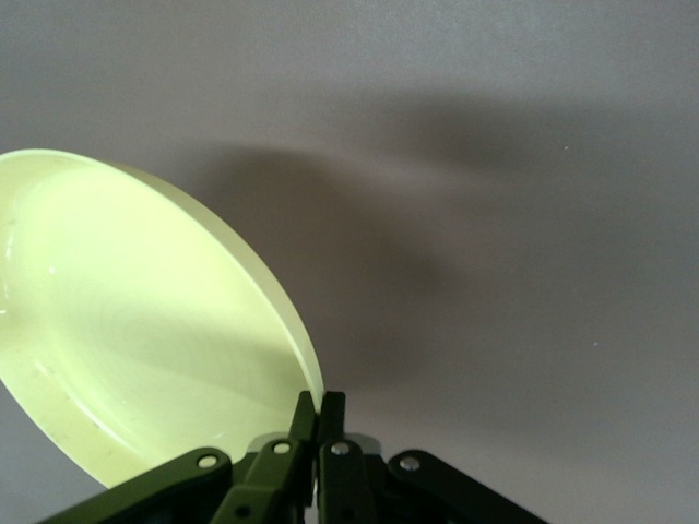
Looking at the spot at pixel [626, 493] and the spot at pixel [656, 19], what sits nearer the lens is the spot at pixel [656, 19].
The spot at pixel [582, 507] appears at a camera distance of 0.333 meters.
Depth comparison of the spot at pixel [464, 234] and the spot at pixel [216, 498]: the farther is the spot at pixel [464, 234].
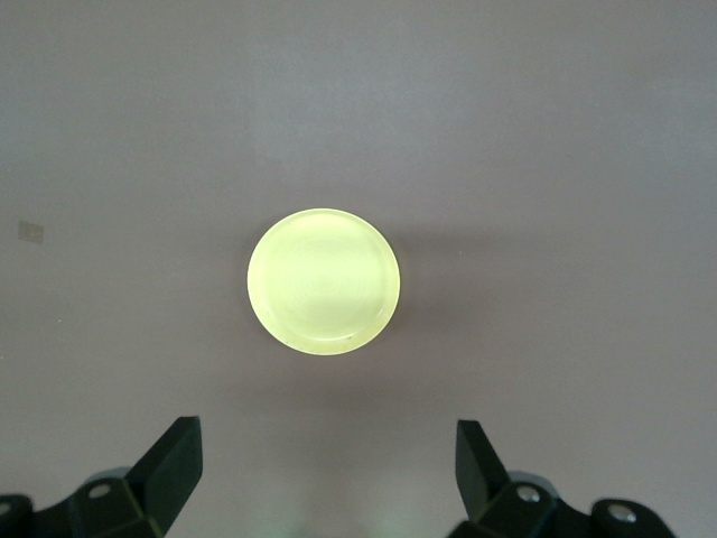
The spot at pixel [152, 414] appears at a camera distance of 0.580 meters.
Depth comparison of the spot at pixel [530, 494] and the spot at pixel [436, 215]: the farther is the spot at pixel [436, 215].
